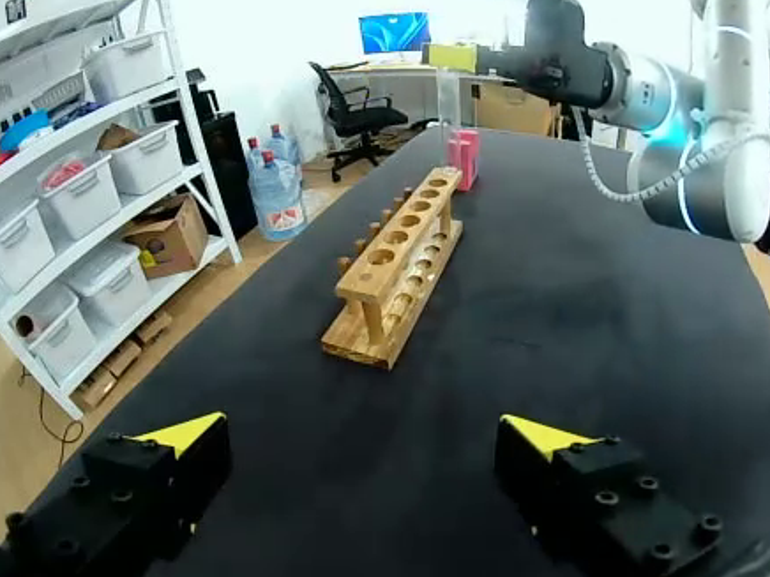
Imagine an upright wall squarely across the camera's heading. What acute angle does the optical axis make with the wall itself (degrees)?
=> 51
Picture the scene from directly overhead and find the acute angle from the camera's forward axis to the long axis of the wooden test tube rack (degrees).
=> 28
